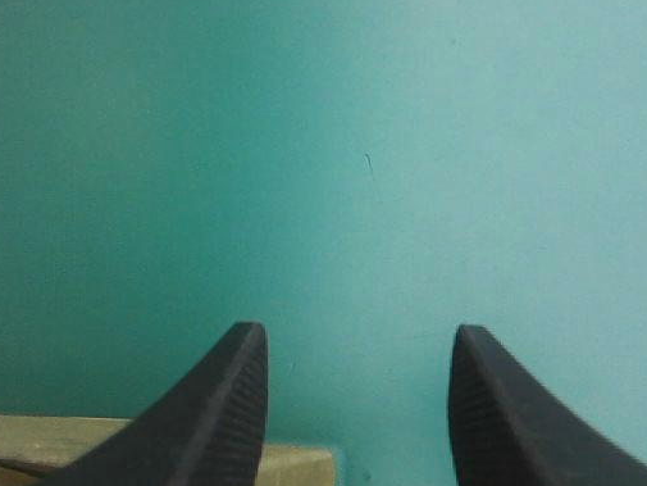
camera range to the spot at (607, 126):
341 millimetres.
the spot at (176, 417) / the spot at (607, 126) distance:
321 millimetres.
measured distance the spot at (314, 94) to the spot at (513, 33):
123 millimetres.
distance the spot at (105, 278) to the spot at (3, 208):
87 millimetres.
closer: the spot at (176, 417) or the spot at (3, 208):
The spot at (176, 417).
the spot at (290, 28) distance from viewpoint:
394 millimetres.
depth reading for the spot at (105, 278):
383 millimetres.
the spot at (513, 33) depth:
363 millimetres.
